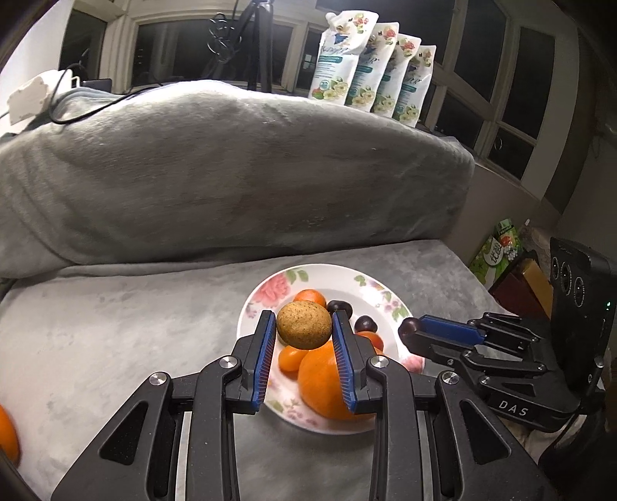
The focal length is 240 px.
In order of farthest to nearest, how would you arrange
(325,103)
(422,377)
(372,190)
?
(372,190) > (325,103) > (422,377)

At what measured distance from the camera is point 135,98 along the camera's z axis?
0.144 meters

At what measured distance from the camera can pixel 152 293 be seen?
22.2cm

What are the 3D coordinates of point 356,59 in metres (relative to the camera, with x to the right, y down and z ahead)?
(0.094, -0.354, 0.309)

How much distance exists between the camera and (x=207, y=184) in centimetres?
20.7

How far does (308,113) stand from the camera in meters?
0.209

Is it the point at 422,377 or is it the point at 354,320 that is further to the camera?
the point at 354,320

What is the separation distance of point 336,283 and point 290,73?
925 mm

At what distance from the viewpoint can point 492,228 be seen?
0.577 metres

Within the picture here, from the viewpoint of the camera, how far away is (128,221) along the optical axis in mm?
197

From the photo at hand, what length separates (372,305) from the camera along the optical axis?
0.822ft

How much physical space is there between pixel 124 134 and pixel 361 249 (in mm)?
340

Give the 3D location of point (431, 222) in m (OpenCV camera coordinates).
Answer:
(0.241, -0.064, 0.398)

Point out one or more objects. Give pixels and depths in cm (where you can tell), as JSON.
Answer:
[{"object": "orange fruit", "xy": [8, 436]}, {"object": "grey blanket-covered back cushion", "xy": [231, 174], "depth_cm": 21.1}, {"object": "brown longan", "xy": [304, 325], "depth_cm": 11.0}]

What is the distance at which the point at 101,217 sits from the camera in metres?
0.179

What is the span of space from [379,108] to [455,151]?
0.635 ft

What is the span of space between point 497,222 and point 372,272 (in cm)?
58.9
